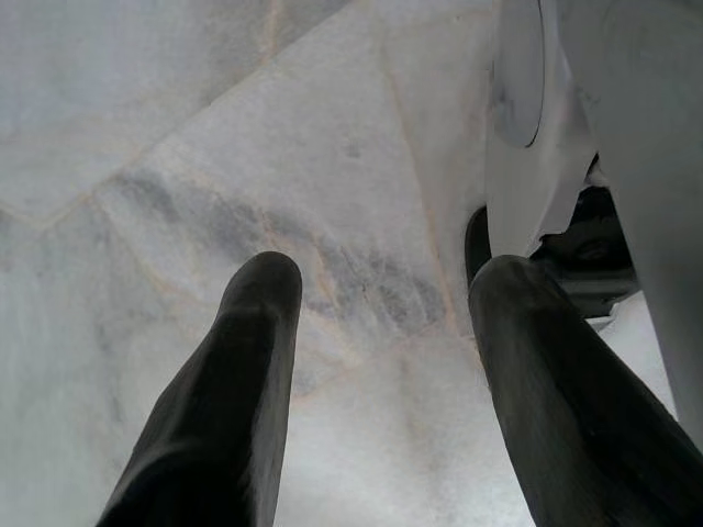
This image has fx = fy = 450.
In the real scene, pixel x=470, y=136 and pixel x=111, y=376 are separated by 48.2 centimeters, point to point.
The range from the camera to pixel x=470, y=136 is 45.4 centimeters.
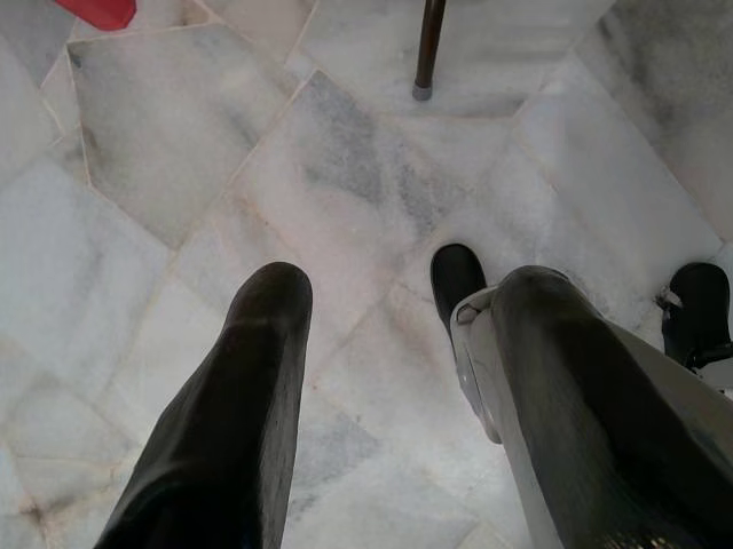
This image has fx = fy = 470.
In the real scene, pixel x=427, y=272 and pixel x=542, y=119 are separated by 25.3 centimeters, point to point.
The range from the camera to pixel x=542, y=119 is 60.7 centimeters.
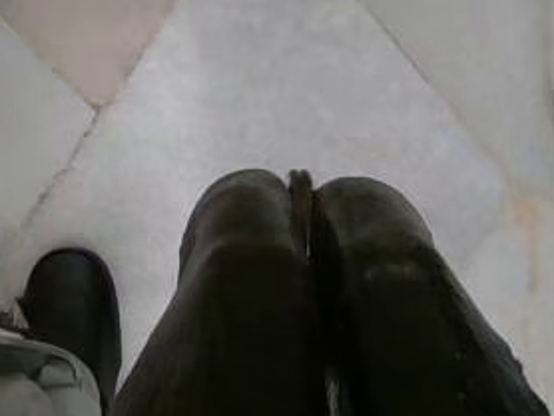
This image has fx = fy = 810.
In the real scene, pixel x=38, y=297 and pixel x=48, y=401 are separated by 31.3 centimeters, point to point.
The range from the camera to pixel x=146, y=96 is 63.4 centimeters.
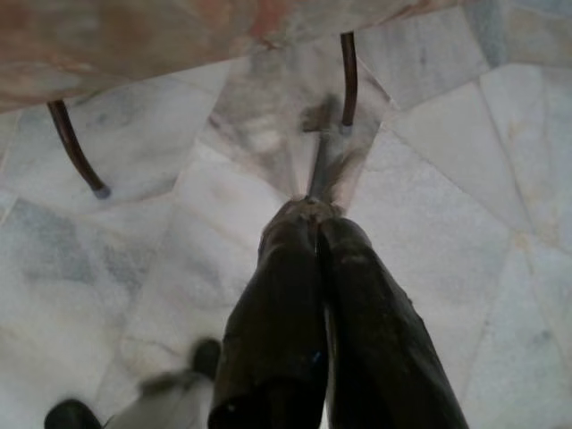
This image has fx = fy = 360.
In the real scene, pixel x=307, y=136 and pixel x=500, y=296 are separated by 49.3 centimeters, point to point.
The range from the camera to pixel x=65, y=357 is 60.8 centimeters.
